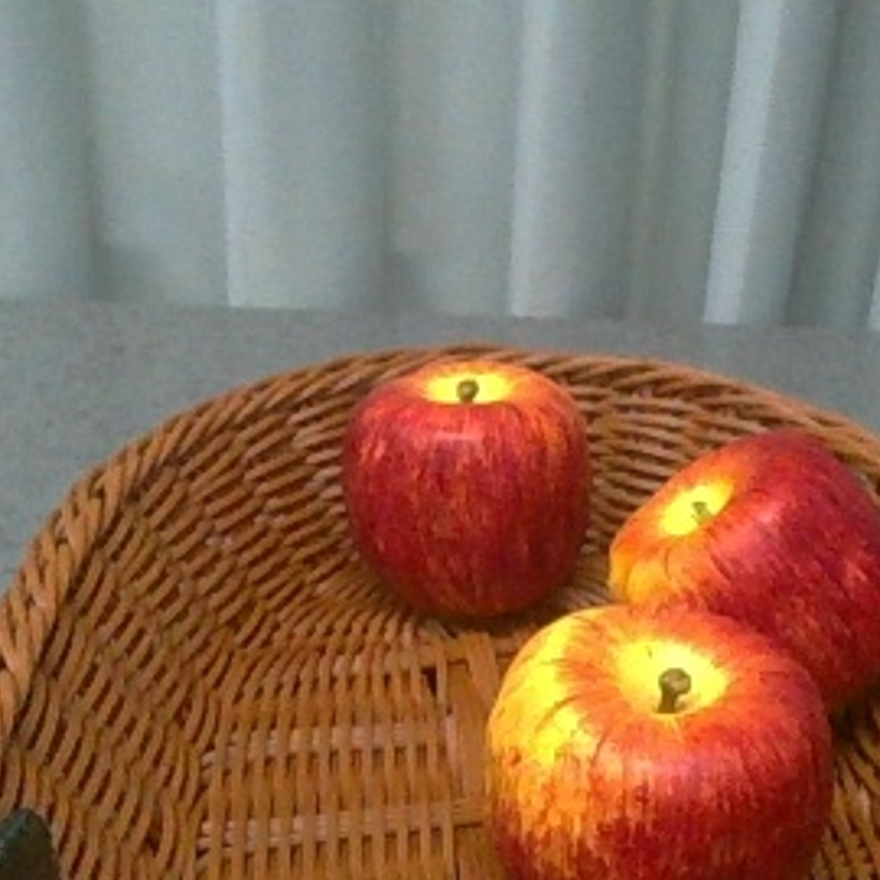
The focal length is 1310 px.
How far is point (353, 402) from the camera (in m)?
0.406
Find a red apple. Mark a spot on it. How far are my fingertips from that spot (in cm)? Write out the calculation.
Where the fingertips would meet: at (575, 825), depth ≈ 10.2 cm
Red apple: at (467, 467), depth ≈ 34.0 cm
Forward = object depth - fingertip depth = 34.0 - 10.2 = 23.8 cm
Right of the fingertips ≈ -0.7 cm
Down from the fingertips ≈ -4.3 cm
Total distance = √(forward² + right² + down²) = √(23.8² + (-0.7)² + (-4.3)²) = 24.2 cm
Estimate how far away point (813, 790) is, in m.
0.249
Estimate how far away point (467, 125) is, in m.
0.642
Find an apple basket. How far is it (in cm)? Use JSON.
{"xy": [242, 741], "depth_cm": 33.5}
